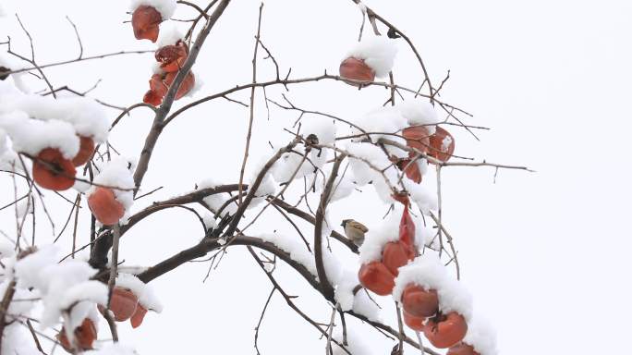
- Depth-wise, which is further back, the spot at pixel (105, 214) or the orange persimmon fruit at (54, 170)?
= spot at pixel (105, 214)
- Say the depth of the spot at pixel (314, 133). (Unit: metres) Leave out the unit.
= 2.111
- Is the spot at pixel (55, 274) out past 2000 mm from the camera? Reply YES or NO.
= NO
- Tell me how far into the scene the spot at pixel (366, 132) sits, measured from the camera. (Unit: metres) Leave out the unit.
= 2.083
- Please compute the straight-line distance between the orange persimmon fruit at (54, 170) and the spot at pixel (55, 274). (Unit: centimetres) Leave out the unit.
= 15.7
